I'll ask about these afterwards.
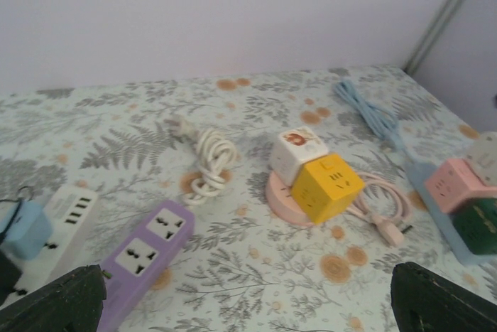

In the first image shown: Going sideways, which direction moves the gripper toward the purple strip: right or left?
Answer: Left.
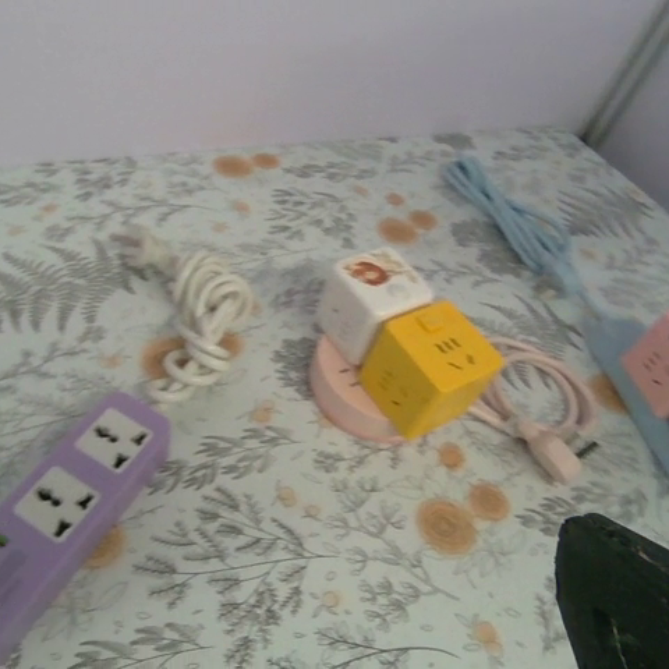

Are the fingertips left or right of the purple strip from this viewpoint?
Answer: Right.
